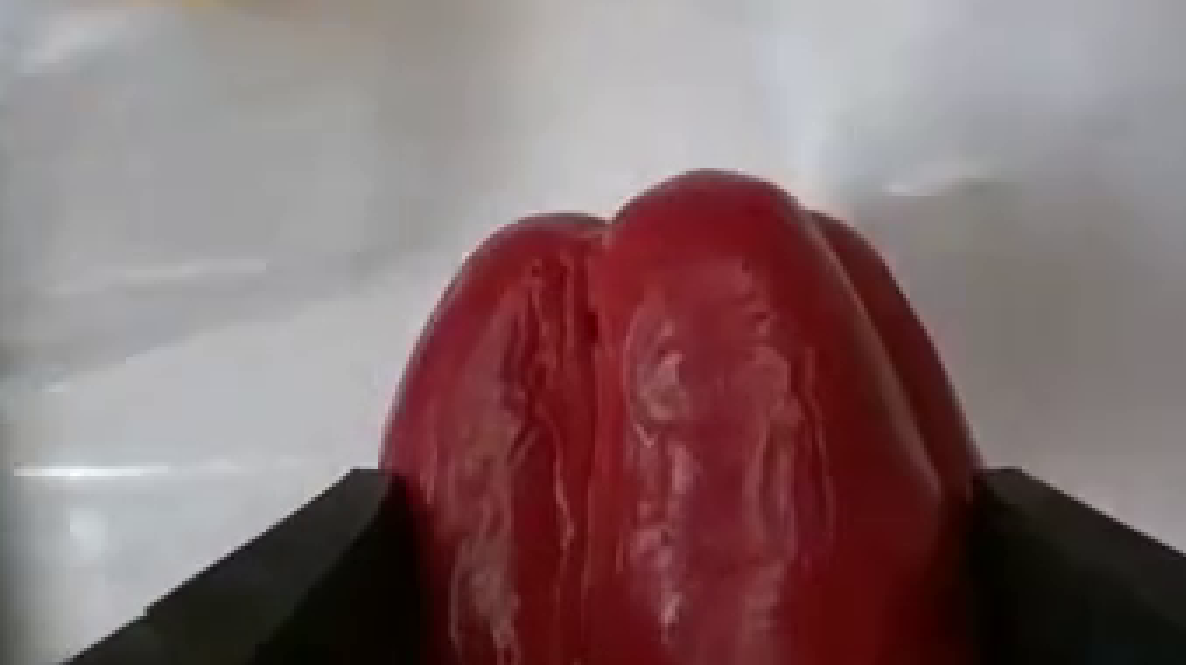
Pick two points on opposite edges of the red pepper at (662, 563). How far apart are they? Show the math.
Real size ≈ 4.4 cm
Endpoints: (421, 563), (960, 563)
Size in the image = 960 - 421 = 539 px
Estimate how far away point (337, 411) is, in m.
0.264
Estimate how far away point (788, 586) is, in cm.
8.4
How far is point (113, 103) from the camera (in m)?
0.281
